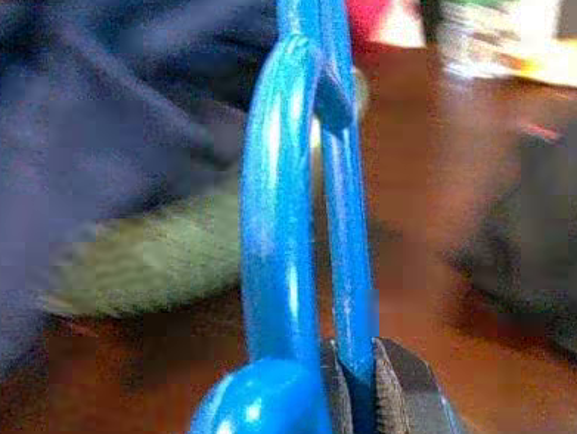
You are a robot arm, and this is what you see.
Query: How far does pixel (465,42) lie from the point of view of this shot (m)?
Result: 0.638 m
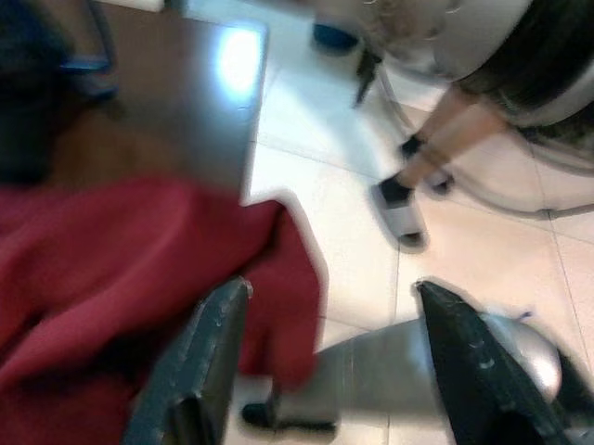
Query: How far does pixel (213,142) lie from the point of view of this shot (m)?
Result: 0.265 m
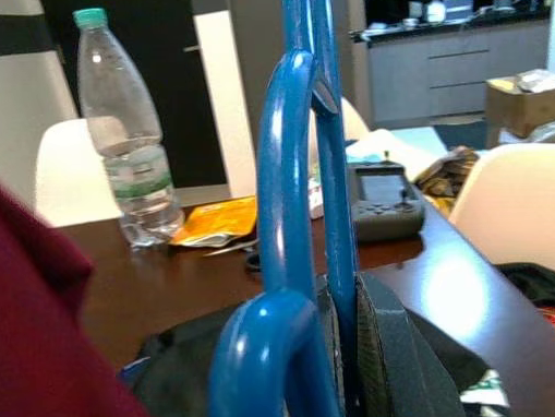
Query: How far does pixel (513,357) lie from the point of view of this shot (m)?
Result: 0.311 m
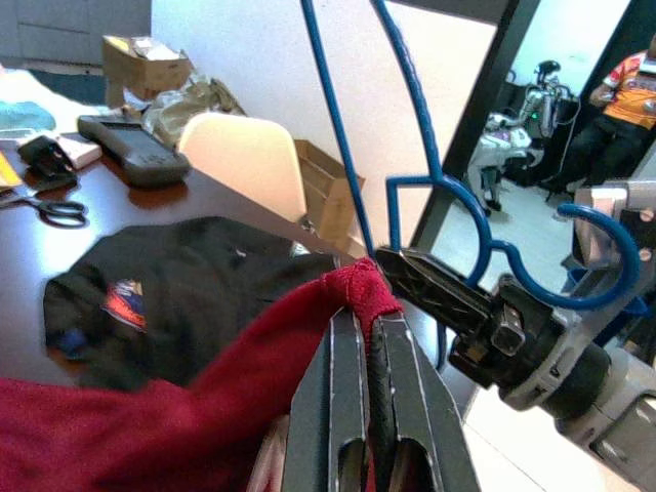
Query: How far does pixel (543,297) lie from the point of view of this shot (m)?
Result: 0.217 m
